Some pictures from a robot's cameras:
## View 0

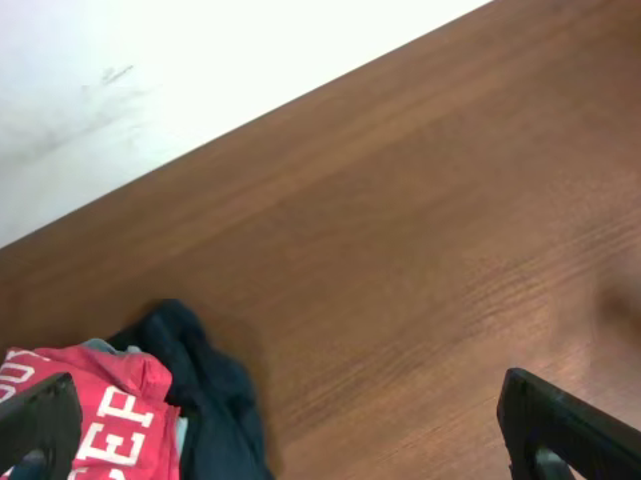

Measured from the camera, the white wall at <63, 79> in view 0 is 465 mm away.
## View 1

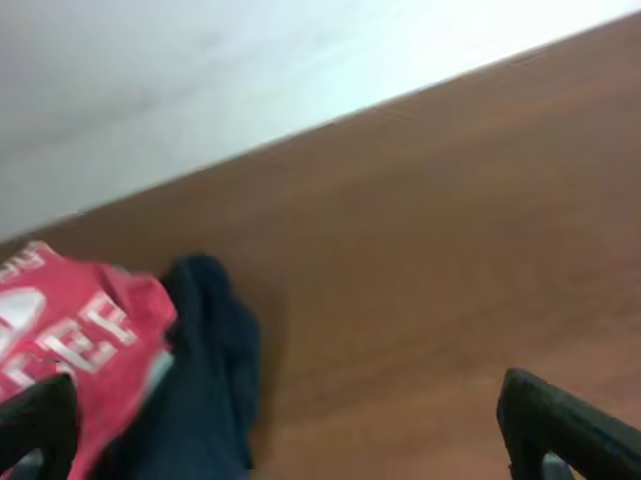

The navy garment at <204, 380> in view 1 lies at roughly 338 mm from the camera.
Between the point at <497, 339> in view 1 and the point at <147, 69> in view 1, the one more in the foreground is the point at <497, 339> in view 1.
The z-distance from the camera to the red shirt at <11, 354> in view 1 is 309 mm.
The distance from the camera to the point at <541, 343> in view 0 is 483 mm.
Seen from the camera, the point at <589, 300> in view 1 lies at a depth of 355 mm.
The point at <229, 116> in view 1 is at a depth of 610 mm.
